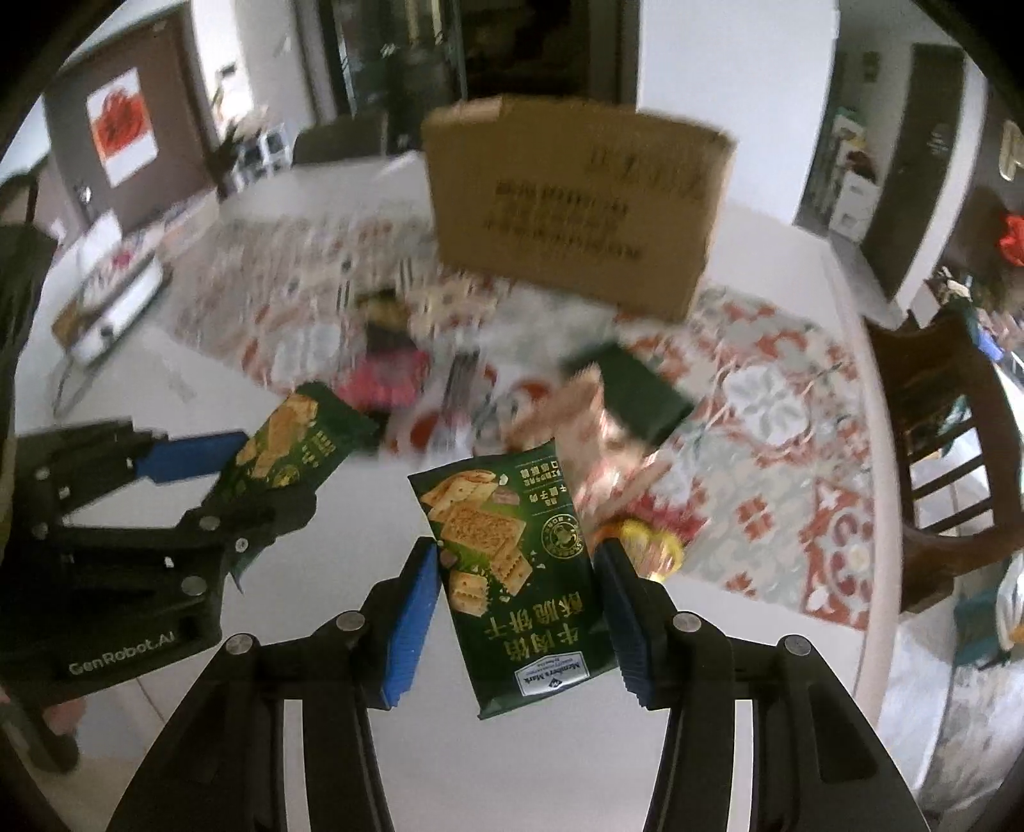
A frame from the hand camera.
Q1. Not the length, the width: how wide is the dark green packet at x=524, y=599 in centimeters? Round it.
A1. 4 cm

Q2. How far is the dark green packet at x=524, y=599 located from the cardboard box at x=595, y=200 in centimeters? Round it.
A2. 25 cm

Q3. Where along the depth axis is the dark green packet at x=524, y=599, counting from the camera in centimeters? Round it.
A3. 10 cm

